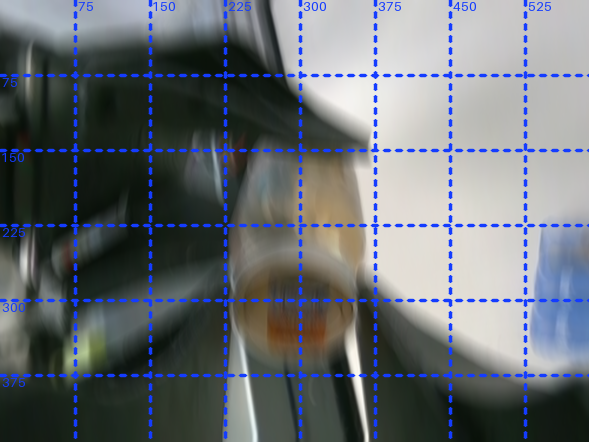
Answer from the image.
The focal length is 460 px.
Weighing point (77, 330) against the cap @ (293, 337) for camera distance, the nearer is the cap @ (293, 337).
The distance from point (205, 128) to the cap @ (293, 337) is 75 mm.
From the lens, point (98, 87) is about 122 mm away.
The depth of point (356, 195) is 179 mm.
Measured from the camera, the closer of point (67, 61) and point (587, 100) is point (67, 61).
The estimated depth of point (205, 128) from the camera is 156 mm.
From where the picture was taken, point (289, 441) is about 478 mm away.
